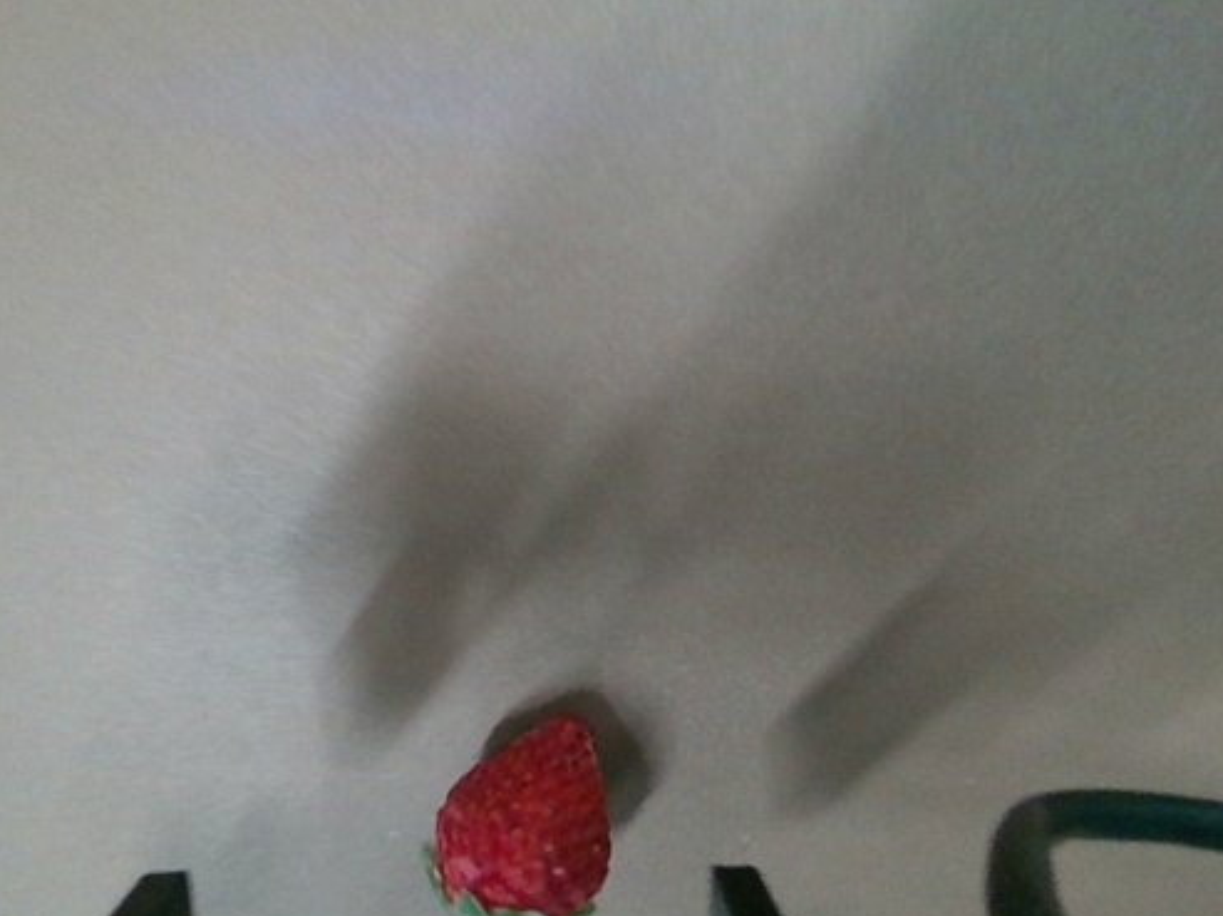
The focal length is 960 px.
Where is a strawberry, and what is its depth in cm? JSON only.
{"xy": [517, 862], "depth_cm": 15.6}
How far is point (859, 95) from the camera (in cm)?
12.9
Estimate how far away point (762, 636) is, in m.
0.16
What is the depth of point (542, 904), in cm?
15.6
